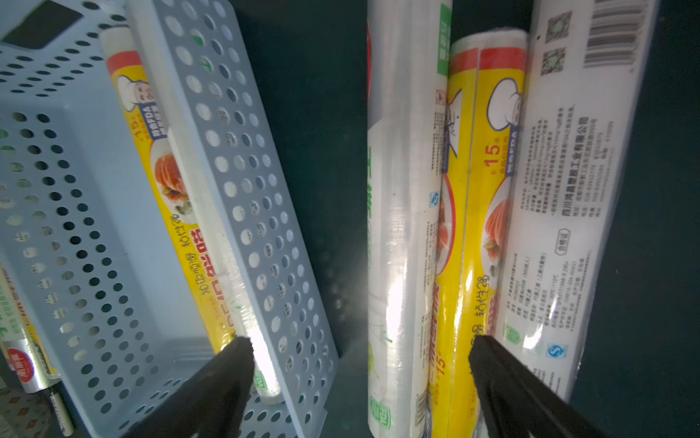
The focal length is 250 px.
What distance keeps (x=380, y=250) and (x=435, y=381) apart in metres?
0.107

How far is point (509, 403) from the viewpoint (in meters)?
0.075

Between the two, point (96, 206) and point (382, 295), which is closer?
point (382, 295)

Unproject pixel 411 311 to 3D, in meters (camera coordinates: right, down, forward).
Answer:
(0.039, 0.061, 0.168)

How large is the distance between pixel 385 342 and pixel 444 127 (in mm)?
139

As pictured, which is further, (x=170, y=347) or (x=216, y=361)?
(x=170, y=347)

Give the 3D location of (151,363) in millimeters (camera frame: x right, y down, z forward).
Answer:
(-244, 166, 294)

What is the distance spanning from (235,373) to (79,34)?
0.271m

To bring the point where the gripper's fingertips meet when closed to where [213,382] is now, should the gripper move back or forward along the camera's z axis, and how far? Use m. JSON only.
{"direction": "back", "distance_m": 0.022}

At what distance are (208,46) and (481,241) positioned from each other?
0.681 feet

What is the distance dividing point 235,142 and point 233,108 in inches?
0.98

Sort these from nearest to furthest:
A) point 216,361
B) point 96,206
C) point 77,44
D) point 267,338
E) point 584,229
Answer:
point 216,361 < point 584,229 < point 267,338 < point 77,44 < point 96,206

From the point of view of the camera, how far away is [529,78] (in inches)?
5.02

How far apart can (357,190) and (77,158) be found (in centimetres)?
30.0

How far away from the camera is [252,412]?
214 millimetres

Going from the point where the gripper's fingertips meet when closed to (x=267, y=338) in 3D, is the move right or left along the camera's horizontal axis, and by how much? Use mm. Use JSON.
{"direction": "left", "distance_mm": 61}

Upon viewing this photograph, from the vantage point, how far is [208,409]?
7.1 centimetres

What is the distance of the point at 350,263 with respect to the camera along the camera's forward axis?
222mm

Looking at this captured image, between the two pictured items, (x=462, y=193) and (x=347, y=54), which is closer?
(x=462, y=193)

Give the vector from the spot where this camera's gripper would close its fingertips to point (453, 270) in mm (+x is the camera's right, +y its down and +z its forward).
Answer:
(60, -18, 66)

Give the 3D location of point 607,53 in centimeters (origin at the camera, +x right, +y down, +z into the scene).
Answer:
(11.1, -6.6, 10.7)

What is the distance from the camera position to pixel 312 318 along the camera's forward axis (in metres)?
0.218

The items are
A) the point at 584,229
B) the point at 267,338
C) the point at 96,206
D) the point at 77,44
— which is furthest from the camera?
the point at 96,206

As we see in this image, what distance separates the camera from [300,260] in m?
0.217

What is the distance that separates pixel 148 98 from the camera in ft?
0.630

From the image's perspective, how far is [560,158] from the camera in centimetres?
12.1

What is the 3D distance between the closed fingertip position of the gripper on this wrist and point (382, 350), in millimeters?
92
